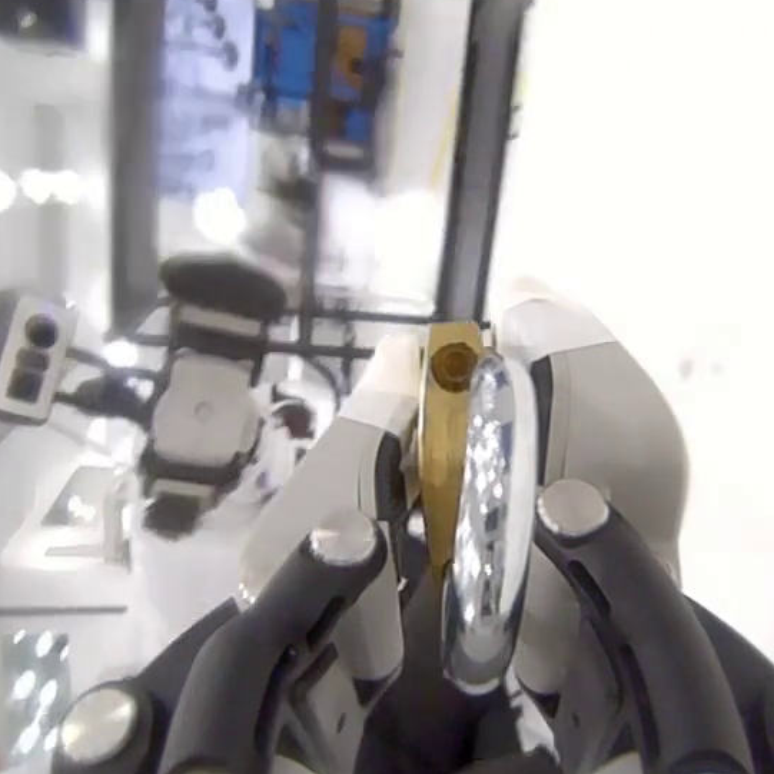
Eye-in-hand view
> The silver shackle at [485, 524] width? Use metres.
Approximately 0.010 metres.
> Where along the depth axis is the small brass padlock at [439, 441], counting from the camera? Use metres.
Approximately 0.102 metres.
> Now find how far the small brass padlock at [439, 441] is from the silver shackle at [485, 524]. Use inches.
Approximately 0.7 inches.
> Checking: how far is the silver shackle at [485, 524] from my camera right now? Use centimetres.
Approximately 8.8 centimetres.
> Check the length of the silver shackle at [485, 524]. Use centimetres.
Approximately 4.6 centimetres.
